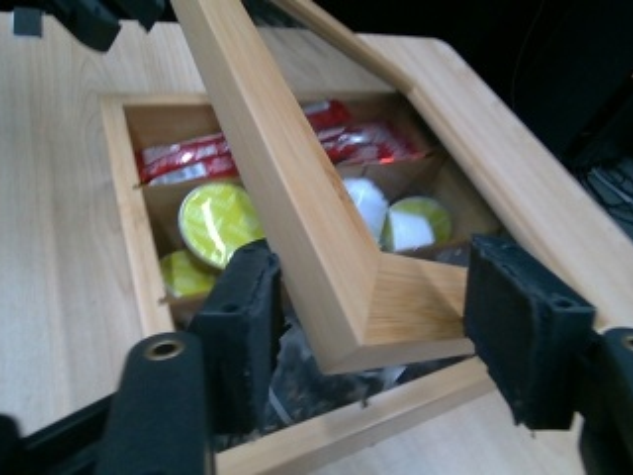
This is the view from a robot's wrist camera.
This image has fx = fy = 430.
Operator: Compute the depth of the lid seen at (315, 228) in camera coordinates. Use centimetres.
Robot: 9.7
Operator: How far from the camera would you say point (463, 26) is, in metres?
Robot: 1.453
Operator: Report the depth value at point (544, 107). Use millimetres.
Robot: 1514
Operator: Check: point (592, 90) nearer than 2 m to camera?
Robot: Yes.
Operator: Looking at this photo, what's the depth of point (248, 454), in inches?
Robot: 6.3
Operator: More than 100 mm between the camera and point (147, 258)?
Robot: Yes.
